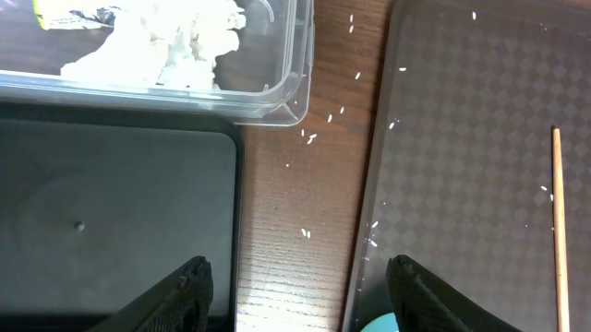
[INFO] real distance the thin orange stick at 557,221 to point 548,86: 5.1 inches
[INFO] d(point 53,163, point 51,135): 0.9 inches
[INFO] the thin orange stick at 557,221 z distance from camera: 11.1 inches
